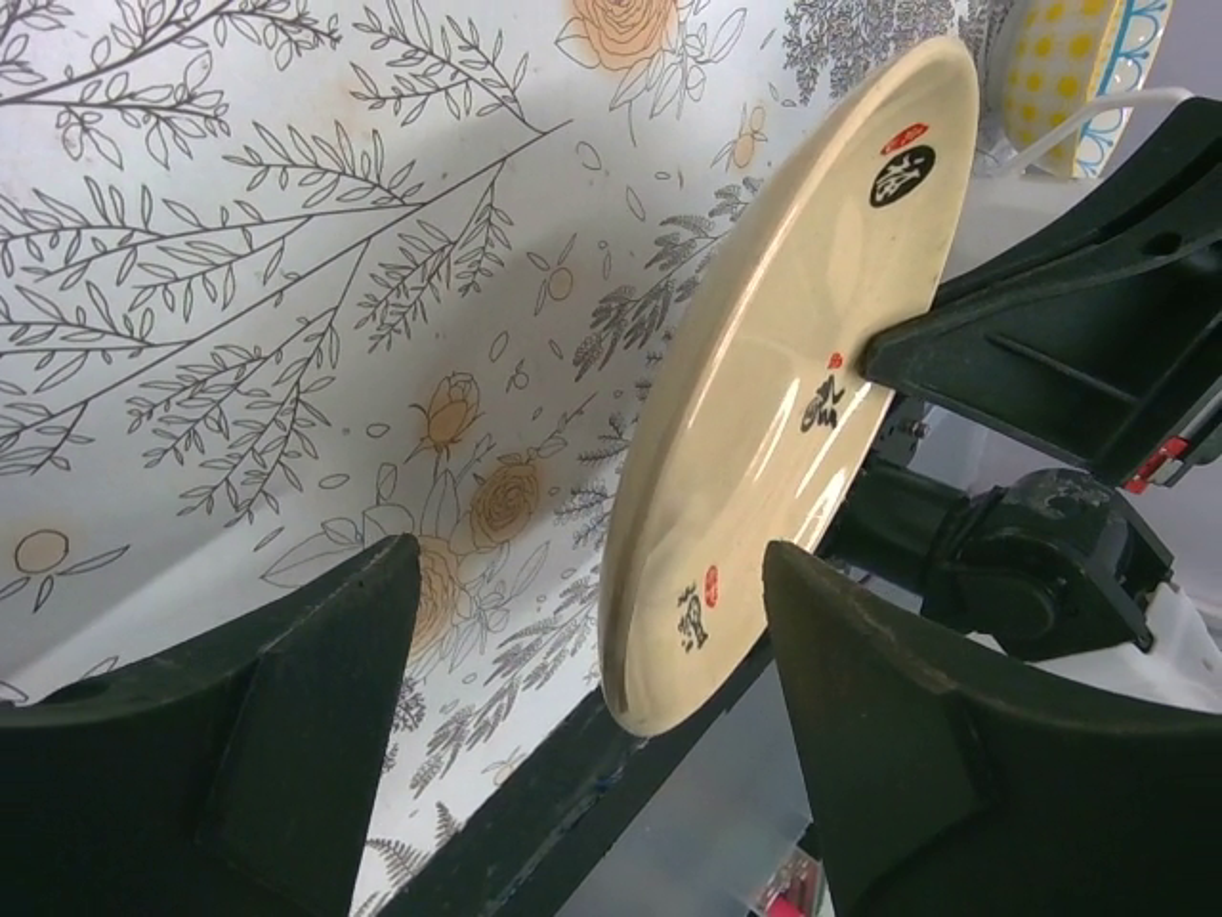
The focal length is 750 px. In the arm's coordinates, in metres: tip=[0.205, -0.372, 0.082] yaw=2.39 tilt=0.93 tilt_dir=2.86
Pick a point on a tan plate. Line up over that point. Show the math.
Tan plate: at (757, 428)
Where the gripper would land: (398, 459)
Offset right in the picture ≈ 0.070 m
Offset up in the picture ≈ 0.001 m
Picture right, in the arm's axes = (cos(yaw), sin(yaw)) = (cos(2.39), sin(2.39)) = (-0.731, 0.683)
Picture up, in the arm's axes = (-sin(yaw), cos(yaw)) = (-0.683, -0.731)
Move = offset right * picture right + offset up * picture up = 0.070 * (-0.731, 0.683) + 0.001 * (-0.683, -0.731) = (-0.052, 0.047) m
New position = tip + move = (0.205, -0.372) + (-0.052, 0.047) = (0.153, -0.325) m
Length of the move = sqrt((-0.052)^2 + 0.047^2) = 0.070 m
Already lined up (within 0.02 m)? 0.070 >= 0.02, so no
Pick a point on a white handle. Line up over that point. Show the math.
White handle: at (1127, 100)
Where the gripper would land: (398, 459)
Offset right in the picture ≈ 0.317 m
Offset up in the picture ≈ 0.072 m
Picture right, in the arm's axes = (cos(yaw), sin(yaw)) = (cos(2.39), sin(2.39)) = (-0.731, 0.683)
Picture up, in the arm's axes = (-sin(yaw), cos(yaw)) = (-0.683, -0.731)
Move = offset right * picture right + offset up * picture up = 0.317 * (-0.731, 0.683) + 0.072 * (-0.683, -0.731) = (-0.281, 0.164) m
New position = tip + move = (0.205, -0.372) + (-0.281, 0.164) = (-0.076, -0.208) m
Length of the move = sqrt((-0.281)^2 + 0.164^2) = 0.325 m
Already lined up (within 0.02 m)? 0.325 >= 0.02, so no
